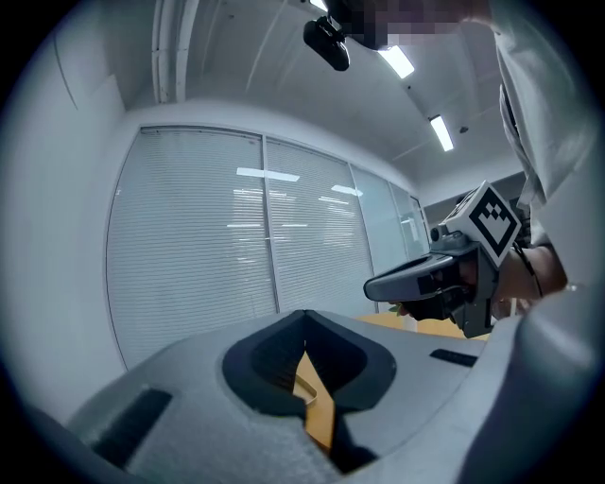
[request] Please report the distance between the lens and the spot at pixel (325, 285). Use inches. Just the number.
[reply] 44.0
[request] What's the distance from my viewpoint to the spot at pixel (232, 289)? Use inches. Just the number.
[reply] 31.1
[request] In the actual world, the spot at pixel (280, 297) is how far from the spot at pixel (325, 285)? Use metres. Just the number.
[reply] 0.397
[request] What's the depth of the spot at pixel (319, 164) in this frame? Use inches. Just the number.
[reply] 52.8
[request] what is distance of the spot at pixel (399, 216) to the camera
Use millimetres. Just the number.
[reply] 2043
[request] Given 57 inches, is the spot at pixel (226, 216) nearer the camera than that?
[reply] yes
